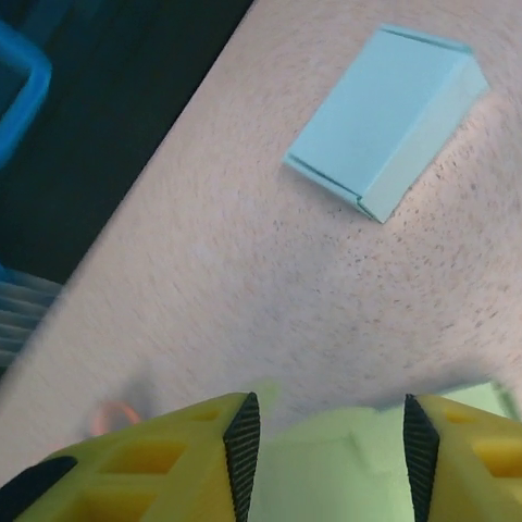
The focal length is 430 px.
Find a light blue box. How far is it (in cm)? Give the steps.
Position in the image: (401, 100)
Endpoints: (334, 191), (446, 39)
Span in pixels = √((446 − 334)² + (191 − 39)²) = 189 px
Actual span ≈ 15.5 cm
Depth = focal length × actual span ÷ span in pixels = 430 × 15.5 ÷ 189 = 35.3 cm
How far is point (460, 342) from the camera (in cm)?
30.5
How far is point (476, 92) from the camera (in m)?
0.355
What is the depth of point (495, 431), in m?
0.071
